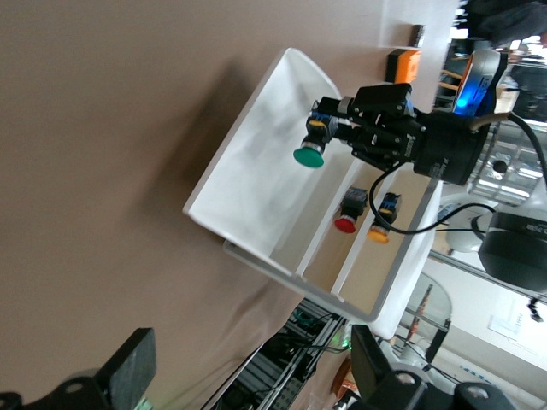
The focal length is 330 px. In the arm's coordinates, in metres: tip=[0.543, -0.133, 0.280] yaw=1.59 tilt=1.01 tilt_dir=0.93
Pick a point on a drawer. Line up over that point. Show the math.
Drawer: pixel (248, 171)
Spot straight below the gripper: (23, 168)
Error right in the image ≈ 0.233 m
Error up in the image ≈ -0.089 m
Image right, in the arm's axes = (cos(yaw), sin(yaw)) = (cos(1.59), sin(1.59)) = (-0.019, 1.000)
Image up, in the arm's axes = (-sin(yaw), cos(yaw)) = (-1.000, -0.019)
Move = error right · image right + error up · image up = 0.233 · (-0.019, 1.000) + (-0.089) · (-1.000, -0.019) = (0.085, 0.235) m
Goal = tip + move = (0.543, -0.133) + (0.085, 0.235) = (0.628, 0.102) m
Length of the move = √(0.085² + 0.235²) = 0.250 m
Lined up before the move (within 0.02 m)? 0.250 ≥ 0.02, so no
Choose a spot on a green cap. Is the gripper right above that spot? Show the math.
Green cap: pixel (308, 154)
Spot straight below the gripper: (23, 168)
Error right in the image ≈ 0.260 m
Error up in the image ≈ -0.049 m (measured in the arm's xy plane; from this camera angle, the point appears above the landing spot)
Image right, in the arm's axes = (cos(yaw), sin(yaw)) = (cos(1.59), sin(1.59)) = (-0.019, 1.000)
Image up, in the arm's axes = (-sin(yaw), cos(yaw)) = (-1.000, -0.019)
Move = error right · image right + error up · image up = 0.260 · (-0.019, 1.000) + (-0.049) · (-1.000, -0.019) = (0.044, 0.261) m
Goal = tip + move = (0.543, -0.133) + (0.044, 0.261) = (0.587, 0.128) m
Length of the move = √(0.044² + 0.261²) = 0.265 m
Lined up (within 0.02 m)? 0.265 ≥ 0.02, so no
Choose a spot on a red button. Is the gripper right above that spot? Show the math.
Red button: pixel (346, 225)
Spot straight below the gripper: (23, 168)
Error right in the image ≈ 0.342 m
Error up in the image ≈ -0.206 m
Image right, in the arm's axes = (cos(yaw), sin(yaw)) = (cos(1.59), sin(1.59)) = (-0.019, 1.000)
Image up, in the arm's axes = (-sin(yaw), cos(yaw)) = (-1.000, -0.019)
Move = error right · image right + error up · image up = 0.342 · (-0.019, 1.000) + (-0.206) · (-1.000, -0.019) = (0.200, 0.346) m
Goal = tip + move = (0.543, -0.133) + (0.200, 0.346) = (0.743, 0.213) m
Length of the move = √(0.200² + 0.346²) = 0.400 m
Lined up (within 0.02 m)? 0.400 ≥ 0.02, so no
